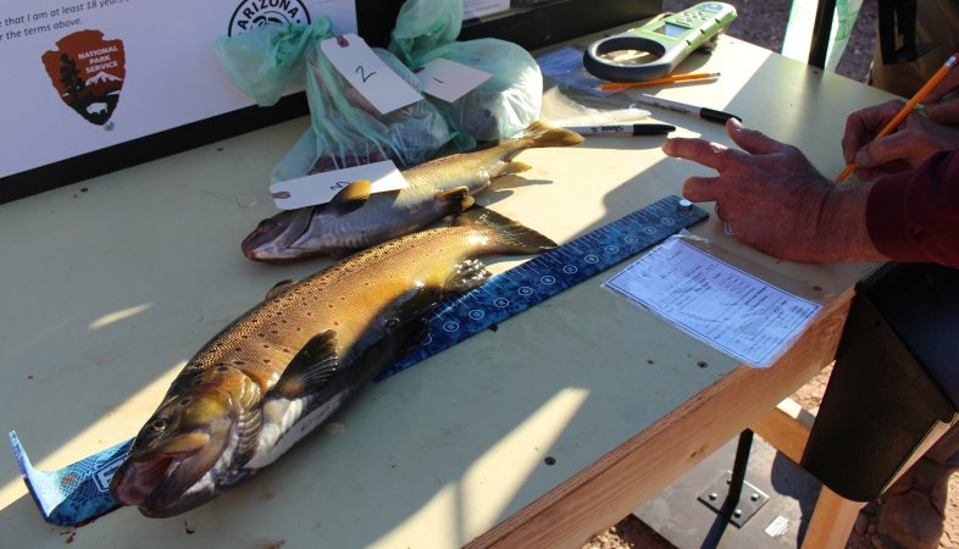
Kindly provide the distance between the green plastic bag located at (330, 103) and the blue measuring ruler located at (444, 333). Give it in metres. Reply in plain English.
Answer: As the crow flies, the green plastic bag located at (330, 103) to the blue measuring ruler located at (444, 333) is 0.326 m.
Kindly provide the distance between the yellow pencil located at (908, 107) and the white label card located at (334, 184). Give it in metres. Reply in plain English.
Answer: As the crow flies, the yellow pencil located at (908, 107) to the white label card located at (334, 184) is 0.565 m.
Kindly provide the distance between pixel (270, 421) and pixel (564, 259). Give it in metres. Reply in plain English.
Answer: As the crow flies, pixel (270, 421) to pixel (564, 259) is 0.320 m.
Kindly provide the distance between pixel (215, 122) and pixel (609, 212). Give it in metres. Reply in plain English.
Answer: As the crow flies, pixel (215, 122) to pixel (609, 212) is 0.416 m.
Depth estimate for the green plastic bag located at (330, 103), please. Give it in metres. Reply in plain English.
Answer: The depth at the green plastic bag located at (330, 103) is 1.162 m.
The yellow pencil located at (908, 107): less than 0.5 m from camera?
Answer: No
